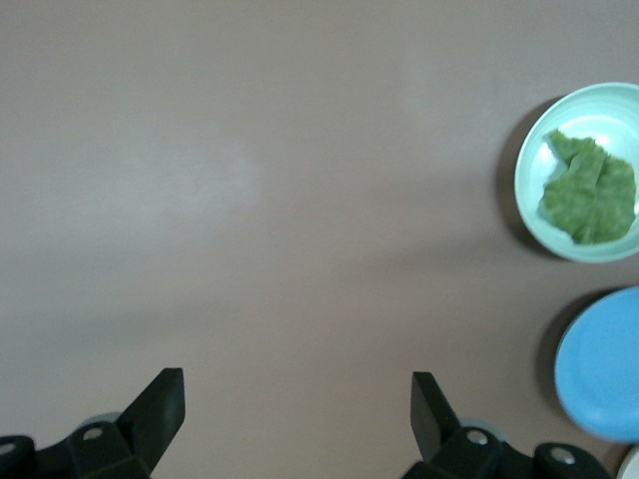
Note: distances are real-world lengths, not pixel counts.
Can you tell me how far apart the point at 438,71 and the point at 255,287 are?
333mm

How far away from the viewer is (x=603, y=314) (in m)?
0.469

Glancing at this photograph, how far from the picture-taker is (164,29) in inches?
17.11

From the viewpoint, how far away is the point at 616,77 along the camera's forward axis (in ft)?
1.442

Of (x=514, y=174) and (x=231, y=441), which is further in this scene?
(x=231, y=441)

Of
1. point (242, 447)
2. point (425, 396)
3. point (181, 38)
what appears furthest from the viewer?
point (242, 447)

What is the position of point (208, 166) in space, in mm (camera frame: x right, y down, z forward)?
(-135, -92, 457)

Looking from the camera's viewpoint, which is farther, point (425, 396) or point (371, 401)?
point (371, 401)

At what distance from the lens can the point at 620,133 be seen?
43.9cm

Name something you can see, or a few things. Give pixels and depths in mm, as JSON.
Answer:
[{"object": "mint plate", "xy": [589, 105], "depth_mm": 431}, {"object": "lettuce", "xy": [589, 191], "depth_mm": 434}]

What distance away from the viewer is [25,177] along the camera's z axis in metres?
0.459

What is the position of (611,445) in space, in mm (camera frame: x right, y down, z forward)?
(375, 262, 500)

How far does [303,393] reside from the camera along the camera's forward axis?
49.5cm

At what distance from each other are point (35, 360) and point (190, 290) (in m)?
0.224

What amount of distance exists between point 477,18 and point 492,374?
42.7 centimetres

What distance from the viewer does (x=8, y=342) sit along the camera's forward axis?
488 millimetres

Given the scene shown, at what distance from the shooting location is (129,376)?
494 millimetres

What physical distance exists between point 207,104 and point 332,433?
439 mm
